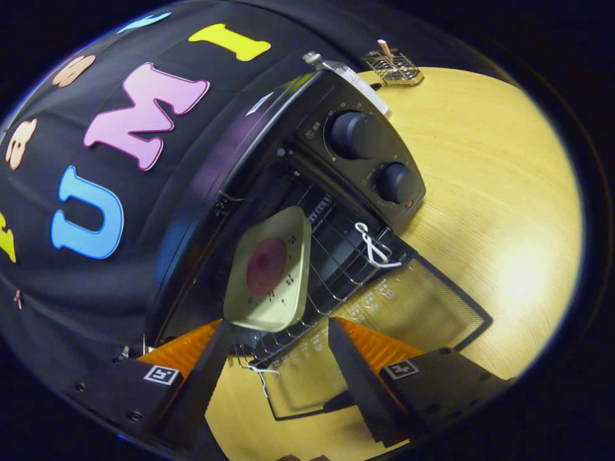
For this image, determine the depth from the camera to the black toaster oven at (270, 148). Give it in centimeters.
10.2
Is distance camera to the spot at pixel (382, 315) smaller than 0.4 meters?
yes
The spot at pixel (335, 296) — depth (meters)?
0.201
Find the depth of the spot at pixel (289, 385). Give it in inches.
8.3
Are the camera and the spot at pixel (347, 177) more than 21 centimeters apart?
no
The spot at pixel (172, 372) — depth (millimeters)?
54
